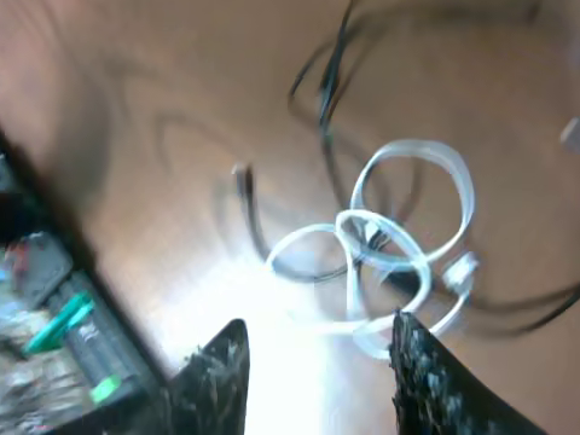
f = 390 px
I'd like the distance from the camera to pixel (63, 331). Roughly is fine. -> ~41 centimetres
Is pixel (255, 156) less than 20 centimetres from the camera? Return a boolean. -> false
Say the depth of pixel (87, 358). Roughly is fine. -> ~41 centimetres
